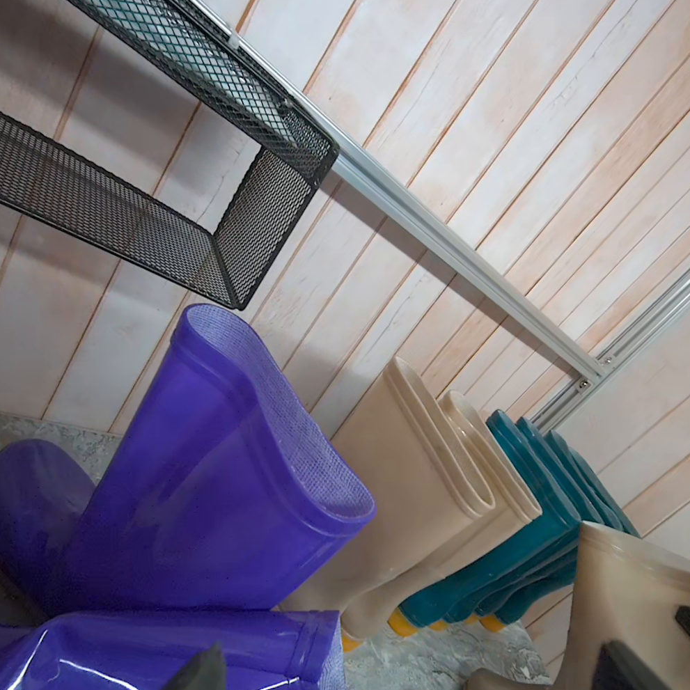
Q: In this wrist-cam shot, is the beige shaft at (x=396, y=442) right of the fingers? Yes or no?
A: No
Q: how much further forward from the gripper tips to the beige shaft at (x=396, y=442)
Reply in plain English.
A: Still 28.7 cm.
